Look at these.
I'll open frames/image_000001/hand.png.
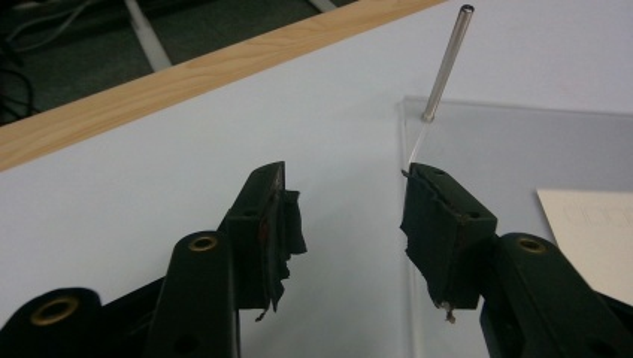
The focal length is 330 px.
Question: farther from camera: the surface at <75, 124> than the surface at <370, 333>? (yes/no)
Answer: yes

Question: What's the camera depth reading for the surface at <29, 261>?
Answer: 153 millimeters

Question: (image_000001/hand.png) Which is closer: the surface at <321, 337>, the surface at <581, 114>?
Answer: the surface at <321, 337>

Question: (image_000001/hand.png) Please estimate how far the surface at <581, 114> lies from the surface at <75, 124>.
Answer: 342 millimeters

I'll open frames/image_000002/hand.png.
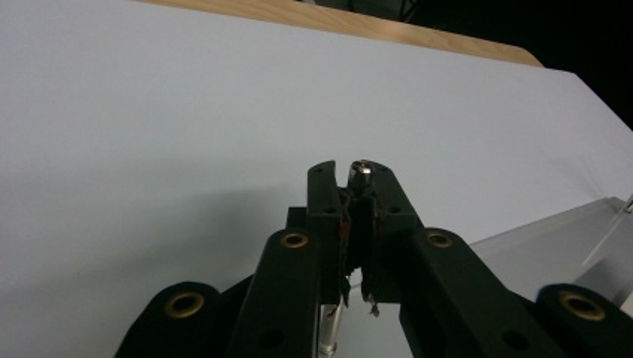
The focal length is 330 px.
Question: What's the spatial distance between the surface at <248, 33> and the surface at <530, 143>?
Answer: 256 millimeters

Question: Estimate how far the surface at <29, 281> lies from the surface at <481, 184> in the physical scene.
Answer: 233 millimeters

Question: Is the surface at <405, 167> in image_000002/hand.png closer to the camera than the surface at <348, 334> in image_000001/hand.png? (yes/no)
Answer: no

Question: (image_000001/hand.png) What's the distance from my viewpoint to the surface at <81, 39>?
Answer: 1388 millimeters

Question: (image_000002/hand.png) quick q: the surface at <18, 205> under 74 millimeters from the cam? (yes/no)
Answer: no

